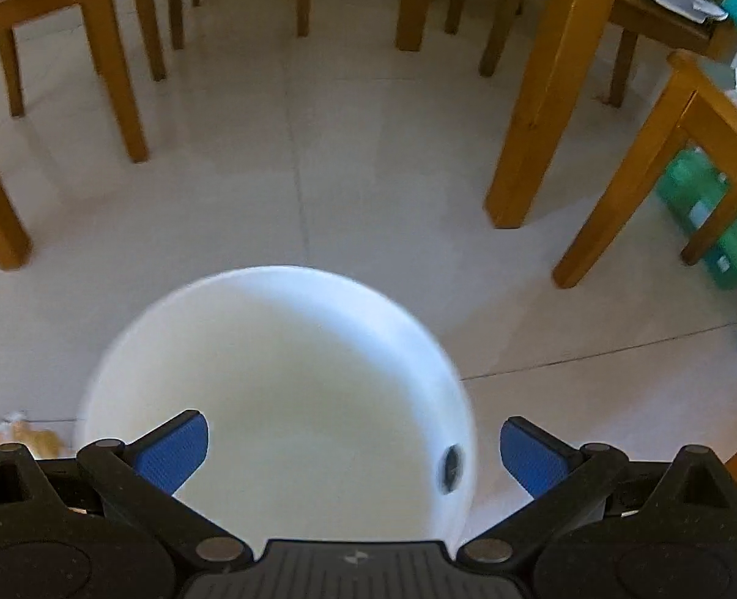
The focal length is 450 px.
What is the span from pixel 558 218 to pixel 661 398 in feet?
1.260

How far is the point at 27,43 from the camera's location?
115.5 cm

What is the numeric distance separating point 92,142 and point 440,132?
761mm

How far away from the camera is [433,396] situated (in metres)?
0.327

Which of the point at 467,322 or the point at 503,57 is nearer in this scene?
the point at 467,322

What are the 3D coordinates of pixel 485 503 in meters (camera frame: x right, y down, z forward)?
(0.144, 0.248, 0.501)

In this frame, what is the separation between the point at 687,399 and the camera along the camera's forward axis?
603mm

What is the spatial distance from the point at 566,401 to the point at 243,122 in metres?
0.805

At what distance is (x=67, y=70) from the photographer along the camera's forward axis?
1006mm

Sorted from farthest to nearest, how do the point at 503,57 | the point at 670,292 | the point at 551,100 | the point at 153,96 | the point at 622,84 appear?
the point at 503,57 → the point at 622,84 → the point at 153,96 → the point at 670,292 → the point at 551,100

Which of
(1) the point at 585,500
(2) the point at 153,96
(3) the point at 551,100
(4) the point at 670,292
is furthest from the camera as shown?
(2) the point at 153,96

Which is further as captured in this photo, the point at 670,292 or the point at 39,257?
the point at 670,292

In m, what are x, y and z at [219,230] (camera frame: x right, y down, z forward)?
(-0.242, -0.112, 0.703)

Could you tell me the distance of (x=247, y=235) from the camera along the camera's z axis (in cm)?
70.2

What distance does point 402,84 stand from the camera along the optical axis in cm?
101.8

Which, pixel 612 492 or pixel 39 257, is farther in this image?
pixel 39 257

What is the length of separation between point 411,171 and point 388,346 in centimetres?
56.7

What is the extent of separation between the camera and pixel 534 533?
59 millimetres

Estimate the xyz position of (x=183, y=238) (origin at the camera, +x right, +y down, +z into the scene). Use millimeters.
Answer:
(-300, -99, 686)

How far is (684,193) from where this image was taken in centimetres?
81.5

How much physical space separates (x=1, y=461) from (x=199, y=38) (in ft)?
4.599

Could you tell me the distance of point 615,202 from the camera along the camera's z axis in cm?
53.8

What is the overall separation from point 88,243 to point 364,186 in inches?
19.61
